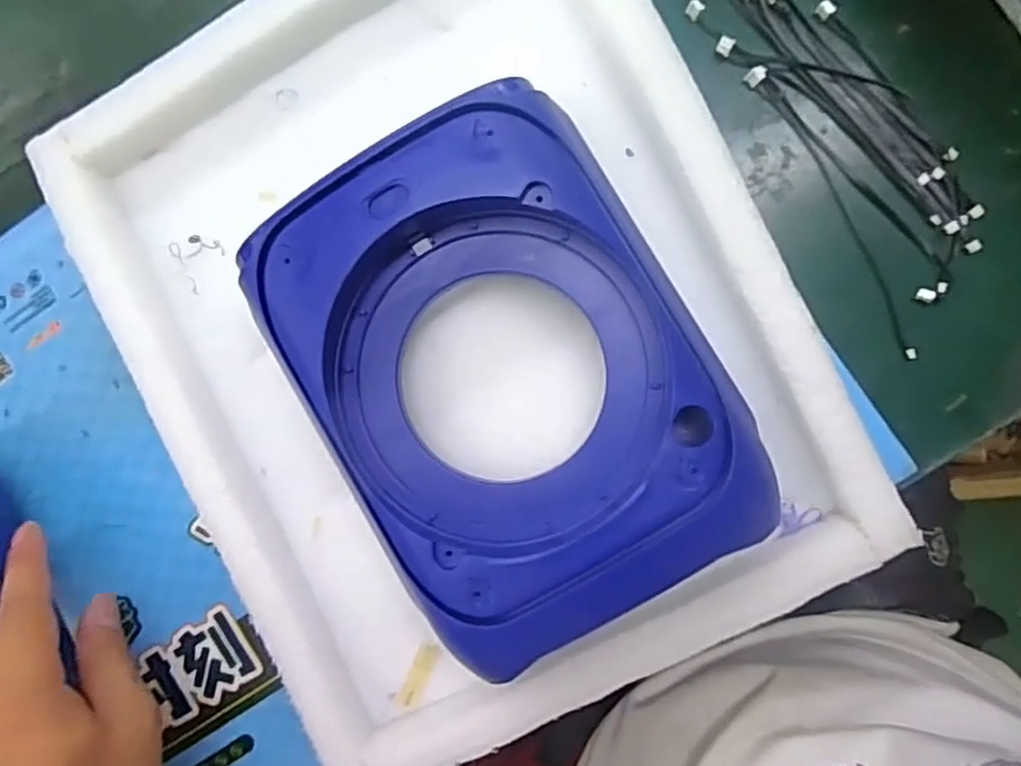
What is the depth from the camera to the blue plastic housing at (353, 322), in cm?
28.8
